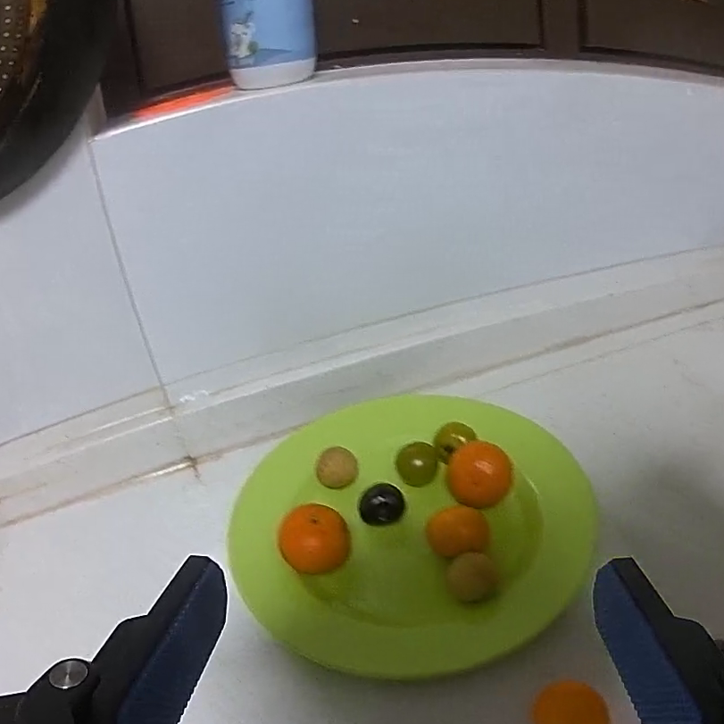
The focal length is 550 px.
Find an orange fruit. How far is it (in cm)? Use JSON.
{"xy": [314, 538], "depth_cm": 28.5}
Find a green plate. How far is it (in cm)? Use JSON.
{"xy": [383, 615], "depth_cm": 27.6}
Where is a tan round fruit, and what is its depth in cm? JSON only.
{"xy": [472, 578], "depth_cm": 26.9}
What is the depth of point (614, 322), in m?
0.491
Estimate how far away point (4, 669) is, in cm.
24.6
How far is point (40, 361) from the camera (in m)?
0.314
